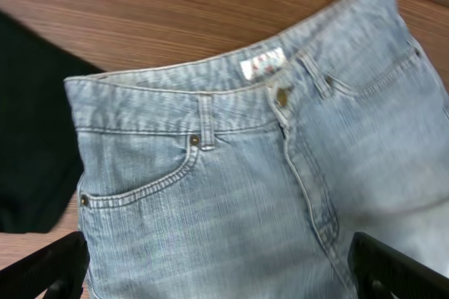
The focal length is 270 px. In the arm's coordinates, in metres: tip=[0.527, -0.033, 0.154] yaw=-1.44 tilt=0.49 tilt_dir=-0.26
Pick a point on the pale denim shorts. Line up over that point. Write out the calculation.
Pale denim shorts: at (274, 160)
Where the gripper would land: (184, 185)
Offset right in the picture: about 0.090 m
Offset up in the picture: about 0.023 m
Picture right, in the arm's axes = (cos(yaw), sin(yaw)) = (cos(-1.44), sin(-1.44)) = (0.130, -0.991)
Picture up, in the arm's axes = (-sin(yaw), cos(yaw)) = (0.991, 0.130)
Move = offset right * picture right + offset up * picture up = 0.090 * (0.130, -0.991) + 0.023 * (0.991, 0.130) = (0.034, -0.086) m
New position = tip + move = (0.527, -0.033) + (0.034, -0.086) = (0.561, -0.119) m
Distance to move = sqrt(0.034^2 + (-0.086)^2) = 0.092 m
Already lined up (within 0.02 m)? 0.092 >= 0.02, so no
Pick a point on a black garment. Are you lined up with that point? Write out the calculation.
Black garment: at (19, 169)
Where the gripper would land: (184, 185)
Offset right in the picture: about -0.137 m
Offset up in the picture: about 0.015 m
Picture right, in the arm's axes = (cos(yaw), sin(yaw)) = (cos(-1.44), sin(-1.44)) = (0.130, -0.991)
Picture up, in the arm's axes = (-sin(yaw), cos(yaw)) = (0.991, 0.130)
Move = offset right * picture right + offset up * picture up = -0.137 * (0.130, -0.991) + 0.015 * (0.991, 0.130) = (-0.003, 0.138) m
New position = tip + move = (0.527, -0.033) + (-0.003, 0.138) = (0.524, 0.105) m
Distance to move = sqrt((-0.003)^2 + 0.138^2) = 0.138 m
Lined up (within 0.02 m)? 0.138 >= 0.02, so no
